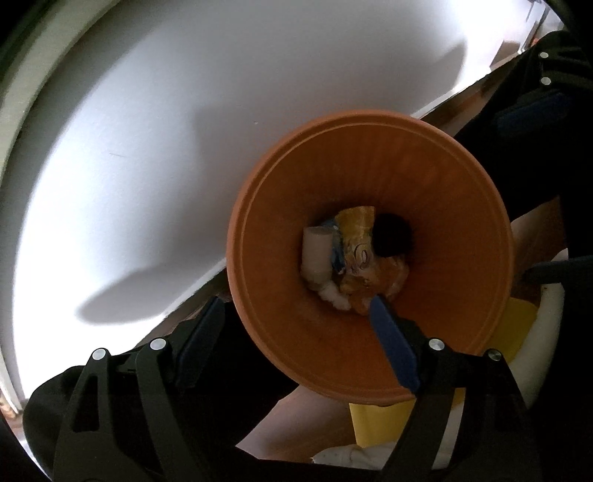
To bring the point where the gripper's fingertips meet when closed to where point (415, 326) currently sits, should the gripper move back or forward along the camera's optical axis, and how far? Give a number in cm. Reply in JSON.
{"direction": "back", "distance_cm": 4.5}

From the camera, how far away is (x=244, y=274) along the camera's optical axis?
0.541 ft

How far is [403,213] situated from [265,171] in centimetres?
21.4

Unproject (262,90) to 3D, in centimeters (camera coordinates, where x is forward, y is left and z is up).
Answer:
(12.8, 2.4, 10.1)

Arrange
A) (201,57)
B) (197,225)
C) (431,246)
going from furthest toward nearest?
(431,246) → (197,225) → (201,57)

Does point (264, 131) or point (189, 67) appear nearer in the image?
point (189, 67)

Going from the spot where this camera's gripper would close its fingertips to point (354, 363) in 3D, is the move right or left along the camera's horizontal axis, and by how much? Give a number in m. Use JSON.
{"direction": "right", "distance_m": 0.053}

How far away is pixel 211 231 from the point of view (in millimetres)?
229

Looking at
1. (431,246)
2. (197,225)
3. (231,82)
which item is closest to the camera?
(231,82)

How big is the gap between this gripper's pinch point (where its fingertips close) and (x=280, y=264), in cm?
12.1

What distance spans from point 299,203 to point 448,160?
159mm

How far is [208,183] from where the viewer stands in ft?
0.565

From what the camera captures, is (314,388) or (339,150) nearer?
(314,388)

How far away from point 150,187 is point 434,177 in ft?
0.815

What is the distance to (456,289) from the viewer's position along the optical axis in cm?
20.4

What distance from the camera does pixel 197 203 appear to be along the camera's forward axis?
0.597 feet

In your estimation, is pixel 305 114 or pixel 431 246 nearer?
pixel 305 114

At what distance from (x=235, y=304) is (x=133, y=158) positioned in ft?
0.388

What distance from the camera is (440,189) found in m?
0.200

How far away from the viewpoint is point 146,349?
0.061 metres

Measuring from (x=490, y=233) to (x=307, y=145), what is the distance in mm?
181

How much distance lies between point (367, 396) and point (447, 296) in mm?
153

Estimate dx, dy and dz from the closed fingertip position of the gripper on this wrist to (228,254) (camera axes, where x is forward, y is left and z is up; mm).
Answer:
(28, 50, 25)

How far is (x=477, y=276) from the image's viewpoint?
6.86 inches

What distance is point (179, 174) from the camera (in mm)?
145

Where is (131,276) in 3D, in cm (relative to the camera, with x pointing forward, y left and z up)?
(18.4, 16.9, -3.6)

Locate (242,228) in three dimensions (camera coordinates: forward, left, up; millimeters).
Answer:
(166, 41, 9)
